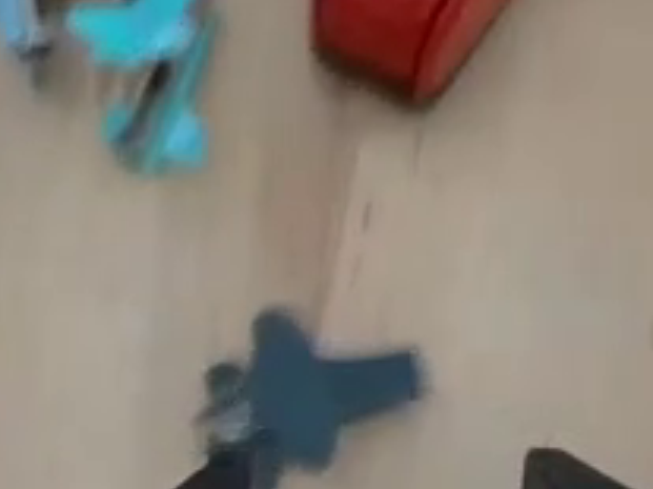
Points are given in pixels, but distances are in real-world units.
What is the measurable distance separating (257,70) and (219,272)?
59 millimetres

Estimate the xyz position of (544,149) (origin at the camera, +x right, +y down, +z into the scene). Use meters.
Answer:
(0.058, -0.025, 0.278)

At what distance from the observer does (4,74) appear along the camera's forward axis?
0.969 ft

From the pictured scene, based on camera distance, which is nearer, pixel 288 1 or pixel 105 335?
pixel 105 335

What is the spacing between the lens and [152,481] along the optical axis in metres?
0.260

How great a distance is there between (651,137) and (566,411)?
0.254 feet

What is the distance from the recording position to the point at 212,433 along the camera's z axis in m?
0.256

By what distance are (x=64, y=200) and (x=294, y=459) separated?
0.107 m

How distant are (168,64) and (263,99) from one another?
2.7 centimetres

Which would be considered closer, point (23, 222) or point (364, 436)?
point (364, 436)

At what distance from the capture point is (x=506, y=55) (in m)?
0.286

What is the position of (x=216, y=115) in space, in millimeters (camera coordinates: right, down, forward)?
(-31, -35, 287)

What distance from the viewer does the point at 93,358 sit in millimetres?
270

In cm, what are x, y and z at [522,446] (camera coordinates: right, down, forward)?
(4.9, 5.1, 25.6)

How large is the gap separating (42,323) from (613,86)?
16.7cm

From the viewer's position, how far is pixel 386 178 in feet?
0.914

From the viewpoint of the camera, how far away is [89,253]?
0.278 meters

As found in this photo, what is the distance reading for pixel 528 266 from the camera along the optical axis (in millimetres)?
269

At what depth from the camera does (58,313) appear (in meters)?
0.274

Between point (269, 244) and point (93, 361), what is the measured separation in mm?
56
